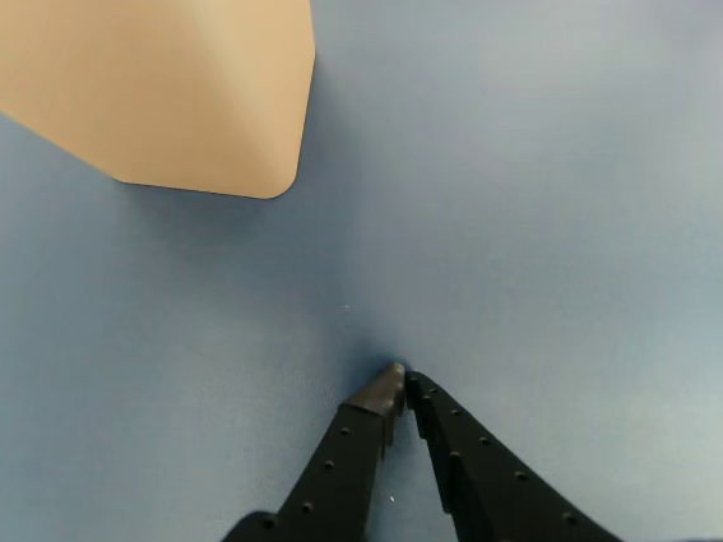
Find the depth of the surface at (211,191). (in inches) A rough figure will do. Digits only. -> 7
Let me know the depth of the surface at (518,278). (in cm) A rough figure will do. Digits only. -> 16
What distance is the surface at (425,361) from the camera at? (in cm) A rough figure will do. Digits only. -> 16
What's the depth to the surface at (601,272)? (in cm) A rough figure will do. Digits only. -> 16
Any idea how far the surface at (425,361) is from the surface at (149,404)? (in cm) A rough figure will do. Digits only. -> 8
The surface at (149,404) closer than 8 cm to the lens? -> Nope
